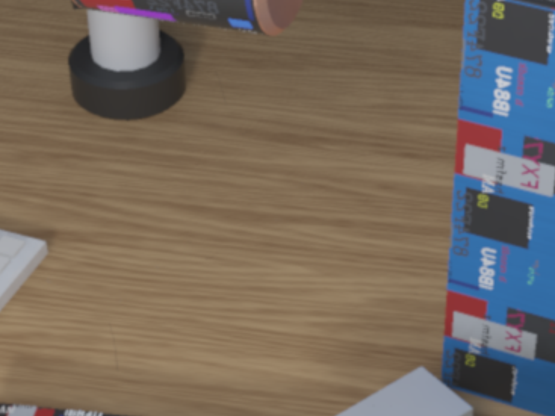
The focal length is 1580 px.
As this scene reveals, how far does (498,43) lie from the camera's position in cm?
80.8

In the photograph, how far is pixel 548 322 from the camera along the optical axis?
903 mm

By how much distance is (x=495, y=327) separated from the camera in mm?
923

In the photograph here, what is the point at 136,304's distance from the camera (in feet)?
3.403

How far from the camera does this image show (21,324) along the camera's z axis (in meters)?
1.025
